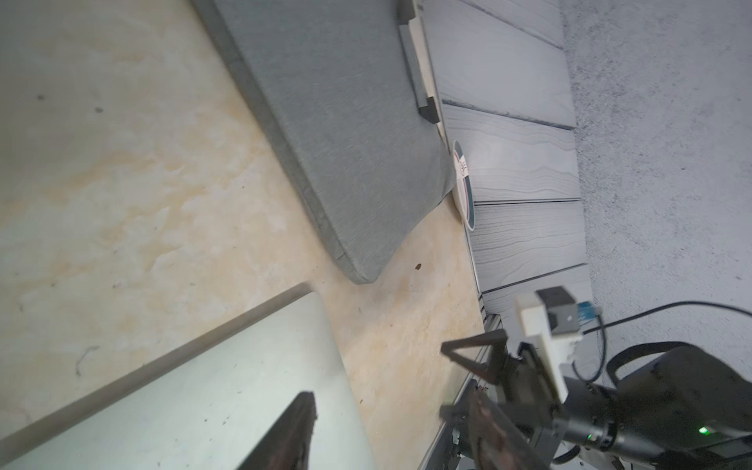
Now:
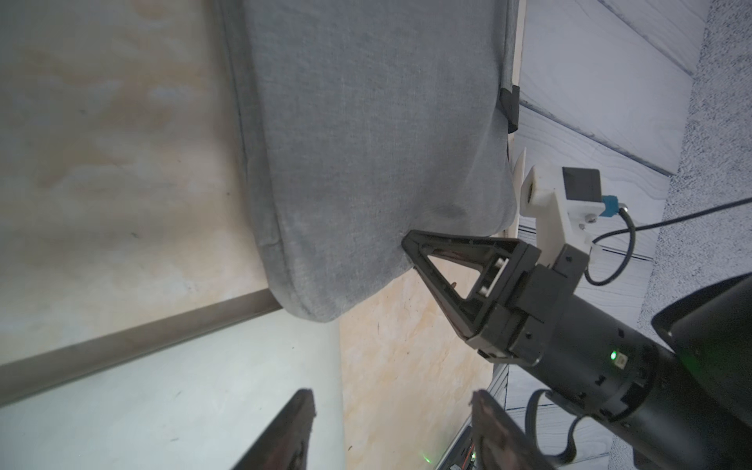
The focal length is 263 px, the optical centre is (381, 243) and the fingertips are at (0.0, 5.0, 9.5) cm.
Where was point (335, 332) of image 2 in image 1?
[324, 319]
